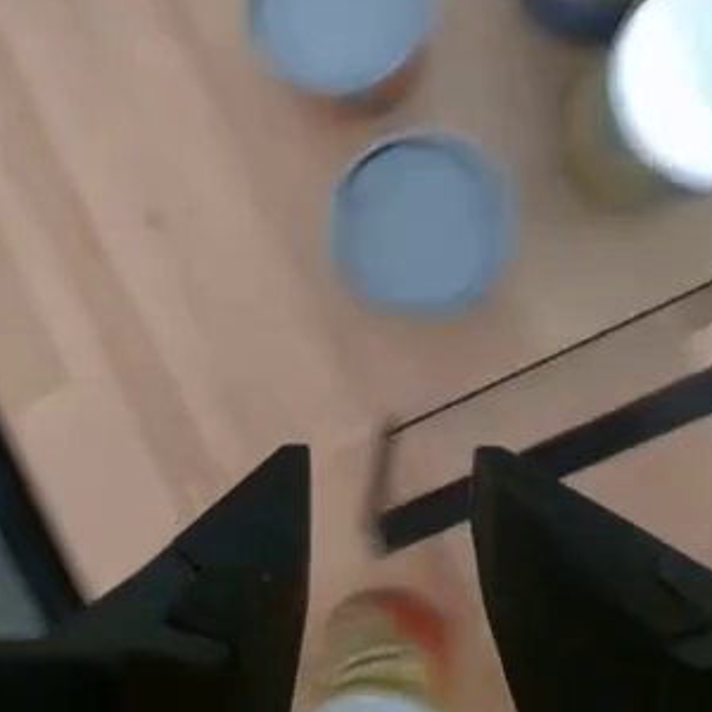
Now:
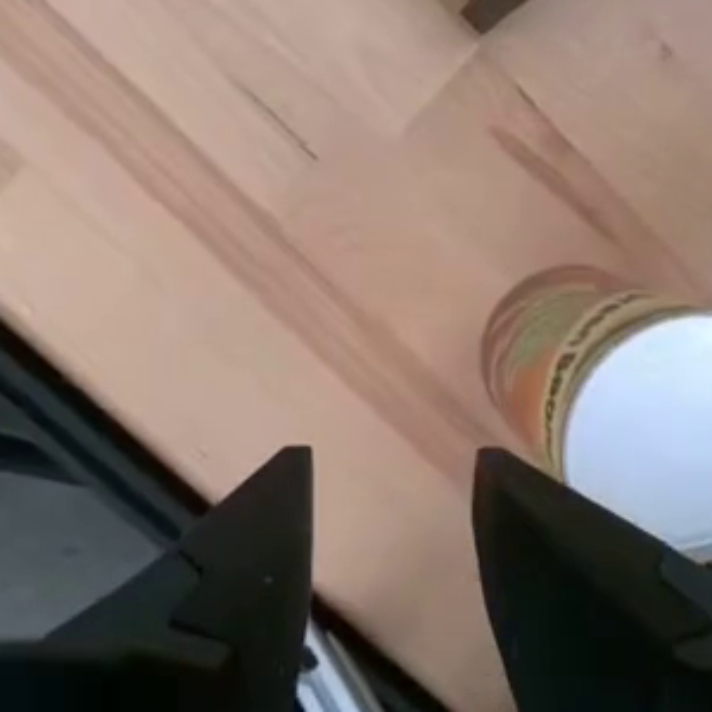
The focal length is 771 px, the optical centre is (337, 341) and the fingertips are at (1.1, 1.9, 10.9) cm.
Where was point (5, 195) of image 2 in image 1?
[58, 395]
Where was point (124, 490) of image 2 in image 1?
[37, 585]
